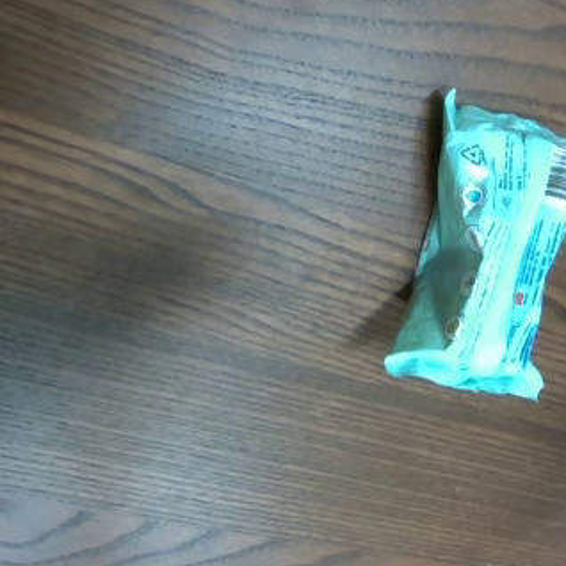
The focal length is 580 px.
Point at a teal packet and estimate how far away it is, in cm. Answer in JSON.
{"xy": [517, 171], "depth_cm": 24.0}
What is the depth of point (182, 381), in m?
0.258
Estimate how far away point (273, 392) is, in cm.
26.9
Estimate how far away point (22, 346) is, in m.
0.238
